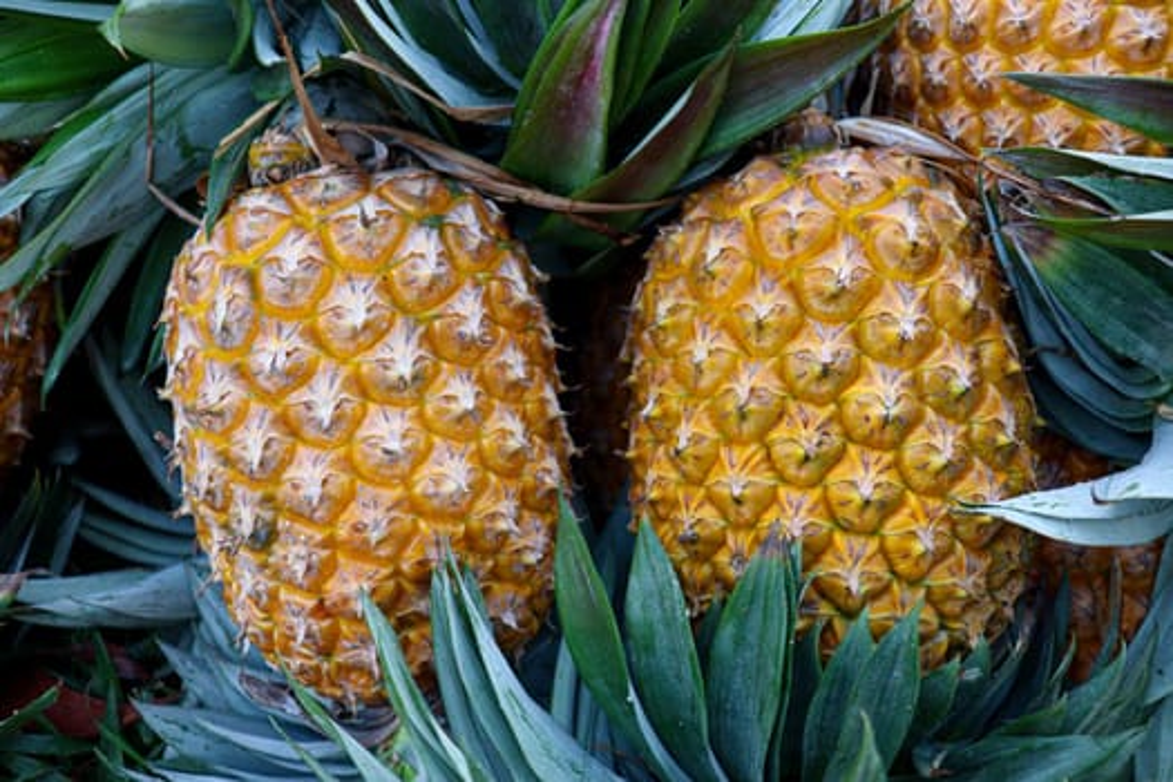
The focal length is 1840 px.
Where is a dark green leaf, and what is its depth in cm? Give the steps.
Pixel: (787, 79)
Opposite edges: (700, 153), (901, 12)
Size in the image = sqrt((901 - 700)^2 + (153 - 12)^2) = 246 px
Actual size ≈ 7.3 cm
Distance = focal length * actual size / size in the image = 1840 * 7.3 / 246 = 54.6 cm
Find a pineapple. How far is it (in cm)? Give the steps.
Pixel: (365, 414)
Opposite edges: (342, 173), (378, 695)
Size in the image = sqrt((378 - 342)^2 + (695 - 173)^2) = 523 px
Actual size ≈ 15.7 cm
Distance = focal length * actual size / size in the image = 1840 * 15.7 / 523 = 55.2 cm
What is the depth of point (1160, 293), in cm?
53.0
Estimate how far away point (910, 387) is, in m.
0.541
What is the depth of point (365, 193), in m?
0.561
